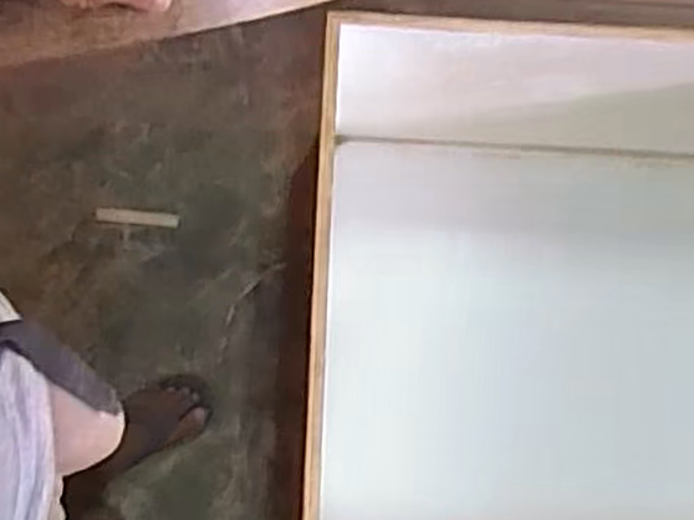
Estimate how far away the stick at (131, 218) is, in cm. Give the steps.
Edge pixels: (94, 215), (179, 222)
Actual span ≈ 14.6 cm
Span in the image = sqrt((179 - 94)^2 + (222 - 215)^2) = 85 px
Focal length ≈ 900 px
Depth = focal length * actual span / span in the image = 900 * 14.6 / 85 = 154.6 cm
